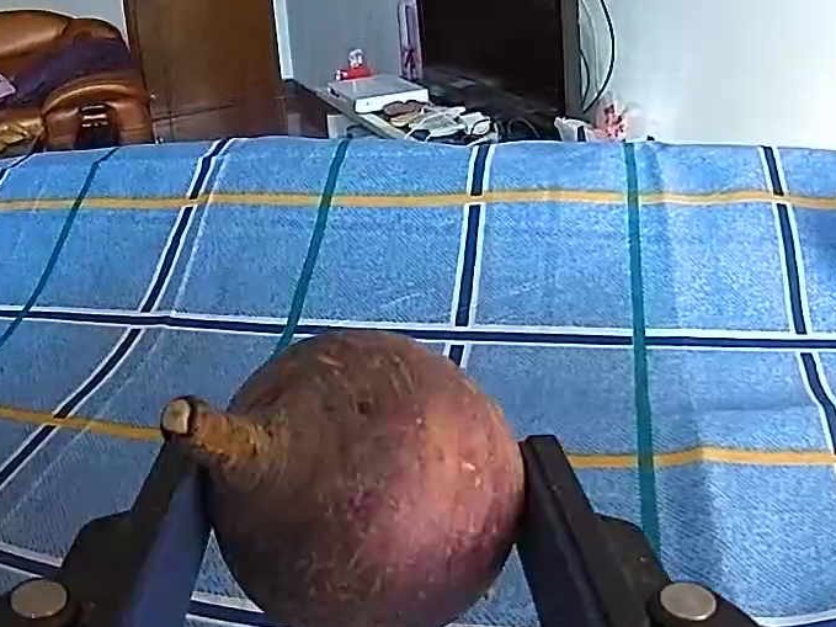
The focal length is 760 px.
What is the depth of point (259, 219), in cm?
39.2
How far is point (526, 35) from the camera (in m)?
1.626
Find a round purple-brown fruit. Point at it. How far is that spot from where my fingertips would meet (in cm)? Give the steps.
Where the fingertips would meet: at (363, 467), depth ≈ 12.9 cm
Round purple-brown fruit: at (363, 473), depth ≈ 9.3 cm
Forward = object depth - fingertip depth = 9.3 - 12.9 = -3.6 cm
Right of the fingertips ≈ 0.0 cm
Down from the fingertips ≈ -0.9 cm
Distance = sqrt(forward^2 + right^2 + down^2) = sqrt((-3.6)^2 + 0.0^2 + (-0.9)^2) = 3.7 cm
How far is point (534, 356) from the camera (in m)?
0.310
